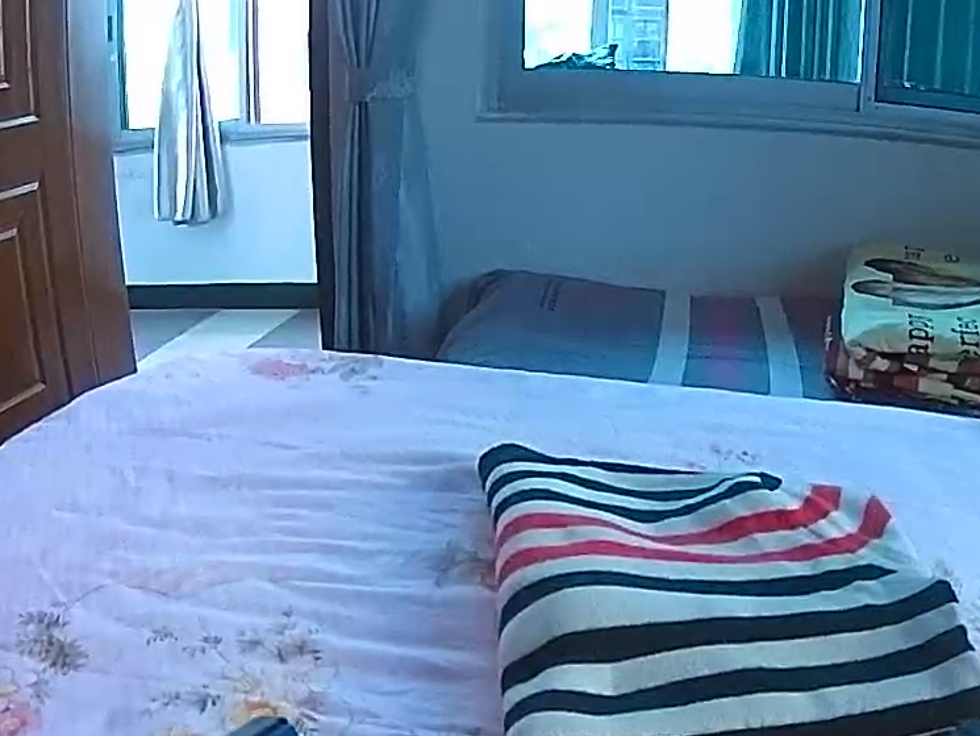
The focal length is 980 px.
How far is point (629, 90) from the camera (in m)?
2.053
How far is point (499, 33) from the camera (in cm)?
200.3
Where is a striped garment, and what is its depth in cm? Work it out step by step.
Position in the image: (716, 627)
Endpoints: (497, 633), (956, 595)
Size in the image = √((956 − 497)² + (633 − 595)²) = 461 px
Real size ≈ 22.3 cm
Depth = focal length × real size ÷ size in the image = 980 × 22.3 ÷ 461 = 47.4 cm
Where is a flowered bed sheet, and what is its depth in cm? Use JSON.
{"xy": [125, 548], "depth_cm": 57.7}
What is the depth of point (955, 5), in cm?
202.4
